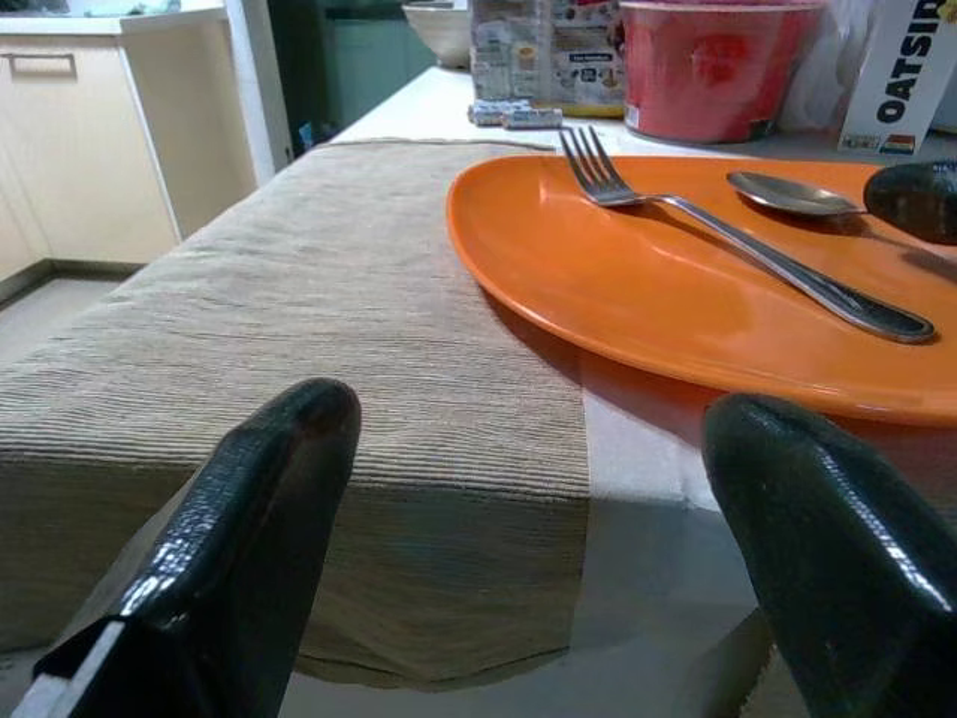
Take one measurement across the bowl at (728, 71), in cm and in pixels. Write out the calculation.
Physical span ≈ 10.5 cm
Opposite edges: (625, 71), (791, 71)
Apparent span = 791 − 625 = 166 px
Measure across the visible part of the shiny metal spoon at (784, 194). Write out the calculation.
Physical span ≈ 5.8 cm
Opposite edges: (729, 181), (859, 213)
Apparent span = √((859 − 729)² + (213 − 181)²) = 134 px
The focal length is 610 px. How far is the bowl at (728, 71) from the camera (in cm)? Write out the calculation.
Depth = focal length × physical span / apparent span = 610 × 10.5 / 166 = 38.6 cm
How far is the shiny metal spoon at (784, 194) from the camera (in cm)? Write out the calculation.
Depth = focal length × physical span / apparent span = 610 × 5.8 / 134 = 26.4 cm
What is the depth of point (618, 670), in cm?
19.7
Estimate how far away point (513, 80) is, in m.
0.49
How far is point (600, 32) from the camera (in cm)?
44.9
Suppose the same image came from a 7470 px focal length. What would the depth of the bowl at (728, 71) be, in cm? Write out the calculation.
Depth = focal length × physical span / apparent span = 7470 × 10.5 / 166 = 472.5 cm
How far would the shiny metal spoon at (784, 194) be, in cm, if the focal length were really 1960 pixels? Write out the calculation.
Depth = focal length × physical span / apparent span = 1960 × 5.8 / 134 = 84.8 cm
